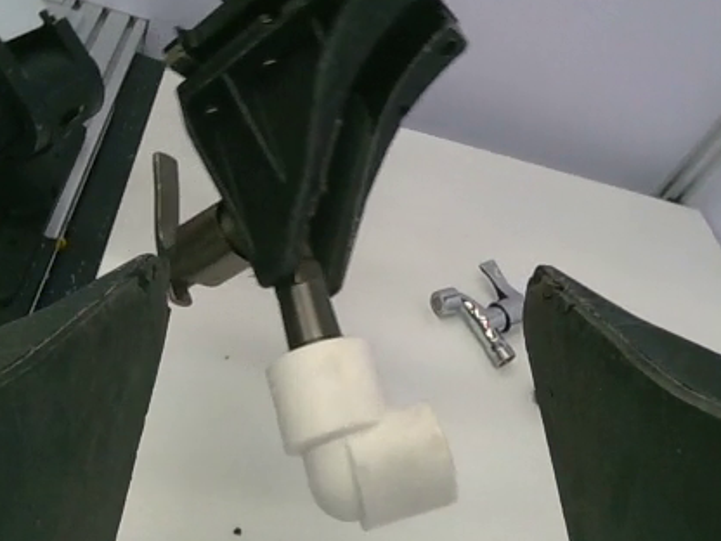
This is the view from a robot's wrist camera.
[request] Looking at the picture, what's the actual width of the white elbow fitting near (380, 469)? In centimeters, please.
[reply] 4.7 cm
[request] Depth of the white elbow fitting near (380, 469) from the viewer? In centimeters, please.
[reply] 20.2 cm
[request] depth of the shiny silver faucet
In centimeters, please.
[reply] 58.1 cm
